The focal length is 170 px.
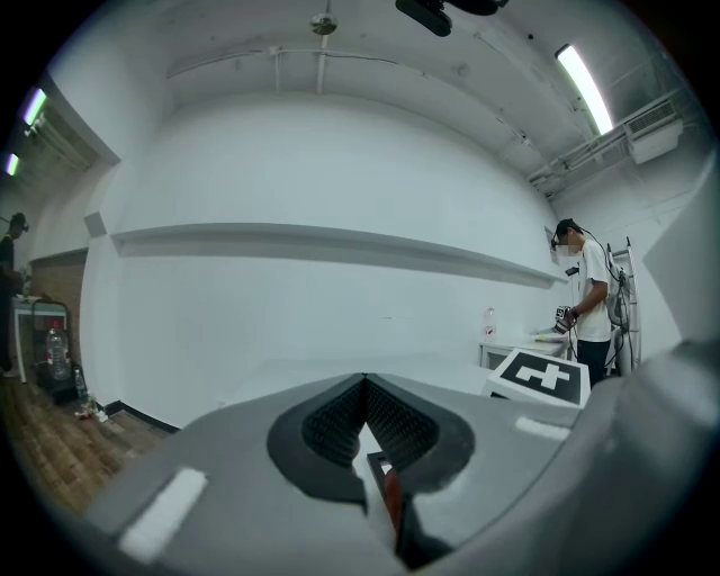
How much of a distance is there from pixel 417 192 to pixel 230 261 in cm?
127.8

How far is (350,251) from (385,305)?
0.398 metres

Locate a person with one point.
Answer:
[581,298]

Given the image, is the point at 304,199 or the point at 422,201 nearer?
the point at 304,199

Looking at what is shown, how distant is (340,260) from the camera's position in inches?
39.74

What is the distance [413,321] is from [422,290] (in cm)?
21.5

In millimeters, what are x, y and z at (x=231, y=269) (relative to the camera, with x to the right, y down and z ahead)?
(-763, -108, 848)

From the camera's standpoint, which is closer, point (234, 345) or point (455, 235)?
point (234, 345)

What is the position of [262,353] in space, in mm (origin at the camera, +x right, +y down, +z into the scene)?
(-548, 367, 829)

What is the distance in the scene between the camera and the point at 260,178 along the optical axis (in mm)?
810

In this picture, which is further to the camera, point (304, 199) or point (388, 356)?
point (388, 356)

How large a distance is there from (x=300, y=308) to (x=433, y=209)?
3.507 feet

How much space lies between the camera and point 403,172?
41.04 inches

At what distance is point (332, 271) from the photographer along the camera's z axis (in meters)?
0.989

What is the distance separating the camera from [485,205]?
122.4 cm

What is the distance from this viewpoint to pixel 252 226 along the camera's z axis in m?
0.808

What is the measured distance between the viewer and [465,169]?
1.238 meters

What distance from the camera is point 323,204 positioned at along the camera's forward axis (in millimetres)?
876
